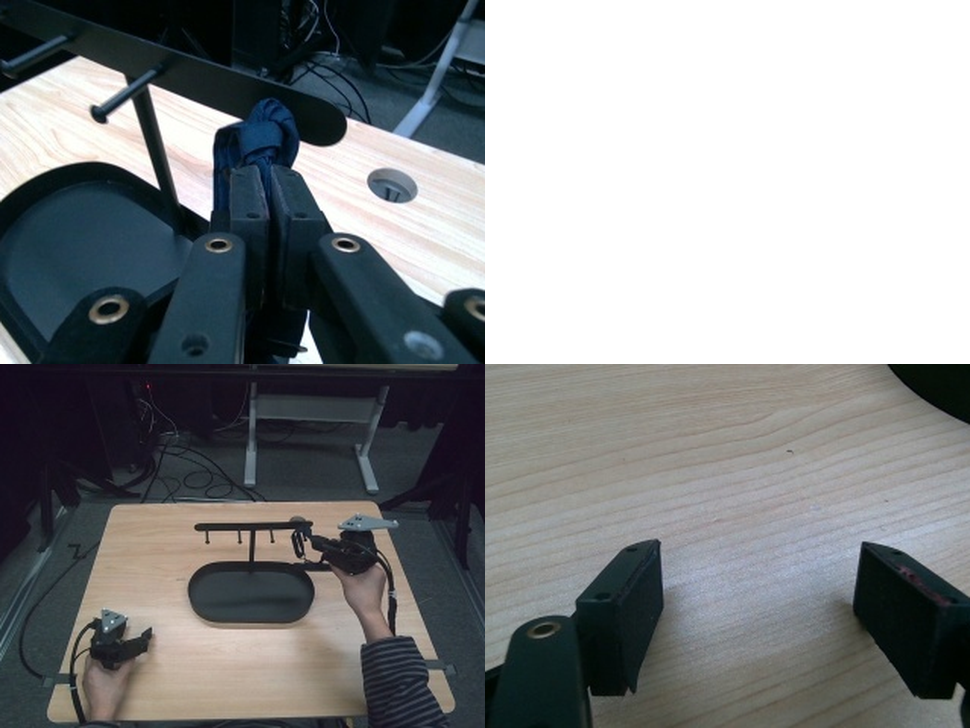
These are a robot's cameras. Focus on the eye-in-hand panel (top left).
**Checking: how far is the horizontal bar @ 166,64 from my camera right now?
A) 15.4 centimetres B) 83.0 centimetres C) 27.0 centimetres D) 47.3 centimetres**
A

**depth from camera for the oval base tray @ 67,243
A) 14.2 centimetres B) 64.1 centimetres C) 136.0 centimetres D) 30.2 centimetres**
D

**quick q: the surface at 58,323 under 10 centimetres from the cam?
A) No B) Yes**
A

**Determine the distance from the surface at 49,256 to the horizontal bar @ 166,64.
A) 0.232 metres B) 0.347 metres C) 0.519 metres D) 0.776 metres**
A

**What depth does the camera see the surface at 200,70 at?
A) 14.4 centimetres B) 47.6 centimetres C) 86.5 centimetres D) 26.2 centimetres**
A

